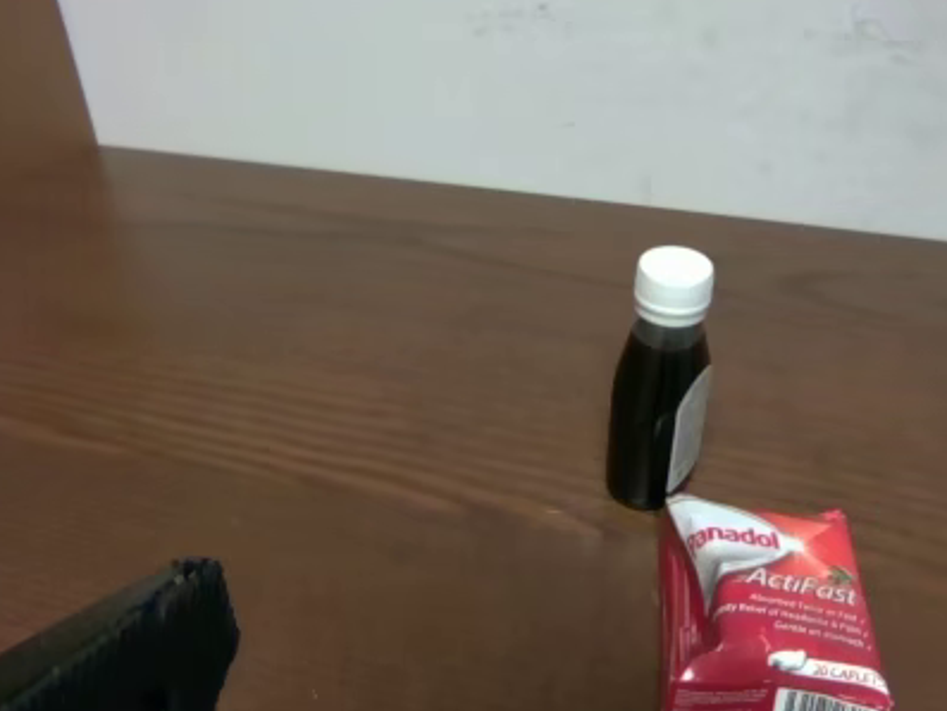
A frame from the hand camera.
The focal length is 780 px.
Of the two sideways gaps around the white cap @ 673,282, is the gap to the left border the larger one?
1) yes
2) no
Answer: 1) yes
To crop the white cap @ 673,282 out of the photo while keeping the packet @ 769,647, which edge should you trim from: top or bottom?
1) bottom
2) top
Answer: 2) top
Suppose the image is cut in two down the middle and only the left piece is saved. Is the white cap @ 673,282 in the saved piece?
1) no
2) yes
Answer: 1) no
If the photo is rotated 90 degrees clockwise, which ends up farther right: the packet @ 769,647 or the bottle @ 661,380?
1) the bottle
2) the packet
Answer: 1) the bottle
